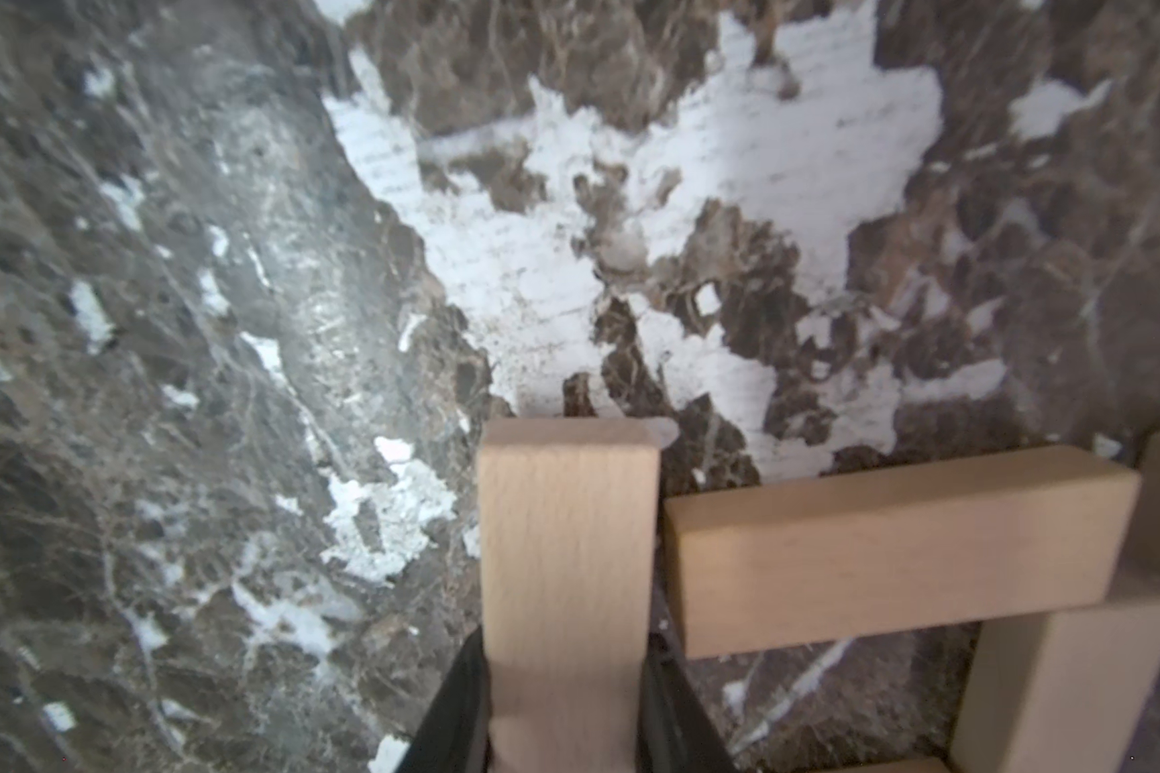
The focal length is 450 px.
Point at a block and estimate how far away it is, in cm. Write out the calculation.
Position in the image: (877, 551)
Opposite edges: (894, 468), (916, 627)
Span in the image = √((916 − 894)² + (627 − 468)²) = 161 px
True span ≈ 3.2 cm
Distance = focal length × true span / span in the image = 450 × 3.2 / 161 = 8.9 cm
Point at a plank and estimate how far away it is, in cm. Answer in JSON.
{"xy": [1065, 668], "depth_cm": 10.3}
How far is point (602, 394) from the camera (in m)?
0.092
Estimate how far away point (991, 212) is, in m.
0.083
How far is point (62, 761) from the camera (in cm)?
11.7
